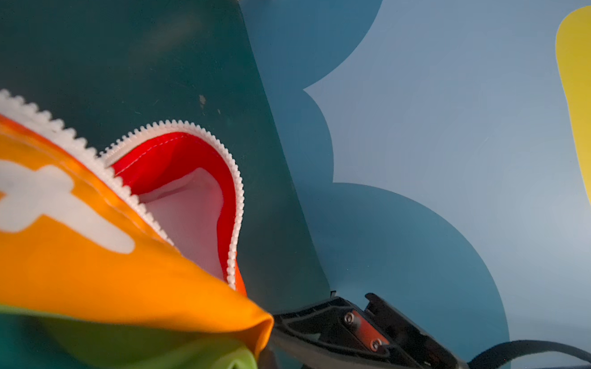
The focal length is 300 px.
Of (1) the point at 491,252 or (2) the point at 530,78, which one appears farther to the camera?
(1) the point at 491,252

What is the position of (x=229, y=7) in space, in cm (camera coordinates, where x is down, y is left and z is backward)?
(-32.9, 13.7, -59.5)

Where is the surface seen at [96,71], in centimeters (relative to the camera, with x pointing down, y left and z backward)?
(-9.2, 17.5, -24.2)

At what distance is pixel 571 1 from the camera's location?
566 millimetres

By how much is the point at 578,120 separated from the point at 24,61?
77.3cm

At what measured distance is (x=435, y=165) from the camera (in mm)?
660

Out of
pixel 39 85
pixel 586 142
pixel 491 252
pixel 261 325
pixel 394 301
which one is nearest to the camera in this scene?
pixel 261 325

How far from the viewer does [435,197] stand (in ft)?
2.202

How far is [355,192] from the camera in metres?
0.711

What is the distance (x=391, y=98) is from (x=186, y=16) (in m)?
0.430

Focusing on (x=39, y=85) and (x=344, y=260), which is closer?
(x=39, y=85)

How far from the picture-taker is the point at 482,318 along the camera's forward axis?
2.261 feet

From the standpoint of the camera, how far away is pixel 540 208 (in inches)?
24.71

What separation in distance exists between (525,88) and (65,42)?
2.288ft

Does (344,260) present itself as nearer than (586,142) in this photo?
No

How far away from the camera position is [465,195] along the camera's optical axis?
0.655 m

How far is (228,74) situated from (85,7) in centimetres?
26.6

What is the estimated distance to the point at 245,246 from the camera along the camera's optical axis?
0.410 metres

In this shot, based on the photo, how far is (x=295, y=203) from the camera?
659 mm

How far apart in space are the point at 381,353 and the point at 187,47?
39.8cm

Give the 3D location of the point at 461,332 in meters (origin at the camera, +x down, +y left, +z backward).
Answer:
(0.300, -0.350, -0.705)

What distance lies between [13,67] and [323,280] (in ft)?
2.158

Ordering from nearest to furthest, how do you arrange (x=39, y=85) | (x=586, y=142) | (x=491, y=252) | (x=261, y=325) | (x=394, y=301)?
1. (x=261, y=325)
2. (x=39, y=85)
3. (x=586, y=142)
4. (x=491, y=252)
5. (x=394, y=301)
